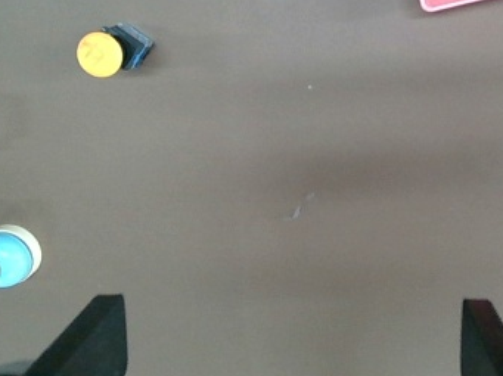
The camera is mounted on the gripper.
Q: Tell me how wide the yellow button is.
1) 3.9 cm 2) 1.8 cm
A: 1
Q: What's the z-distance of the yellow button from the camera?
1) 26.4 cm 2) 46.7 cm 3) 14.9 cm 4) 82.8 cm
A: 2
